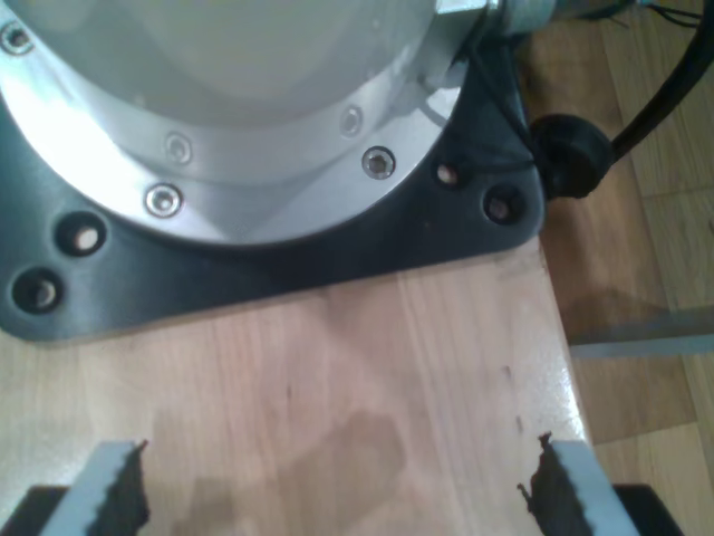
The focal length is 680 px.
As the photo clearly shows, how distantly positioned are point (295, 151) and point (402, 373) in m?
0.088

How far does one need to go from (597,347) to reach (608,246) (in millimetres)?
439

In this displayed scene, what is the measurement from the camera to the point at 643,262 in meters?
1.017

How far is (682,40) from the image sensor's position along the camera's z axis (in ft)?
3.713

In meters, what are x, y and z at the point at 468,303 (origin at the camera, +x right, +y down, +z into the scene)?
(0.031, 0.008, 0.191)

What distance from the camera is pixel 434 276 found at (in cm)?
19.1

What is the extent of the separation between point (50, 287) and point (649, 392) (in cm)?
100.1

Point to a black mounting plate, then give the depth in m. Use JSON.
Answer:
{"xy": [291, 262], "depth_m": 0.164}

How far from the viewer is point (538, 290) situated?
0.635 feet

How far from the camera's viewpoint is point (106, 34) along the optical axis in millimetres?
76

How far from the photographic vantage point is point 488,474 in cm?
18.6

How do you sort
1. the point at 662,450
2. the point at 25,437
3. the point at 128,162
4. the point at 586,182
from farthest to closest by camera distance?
1. the point at 662,450
2. the point at 586,182
3. the point at 25,437
4. the point at 128,162

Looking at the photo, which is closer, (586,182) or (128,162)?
(128,162)

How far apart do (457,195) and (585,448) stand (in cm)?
8.7

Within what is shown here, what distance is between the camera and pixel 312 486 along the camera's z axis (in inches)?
7.08

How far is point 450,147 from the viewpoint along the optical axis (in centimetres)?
17.3

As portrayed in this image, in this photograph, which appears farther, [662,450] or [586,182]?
[662,450]

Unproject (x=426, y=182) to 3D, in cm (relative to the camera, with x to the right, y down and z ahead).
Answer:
(1.7, -2.3, 17.1)
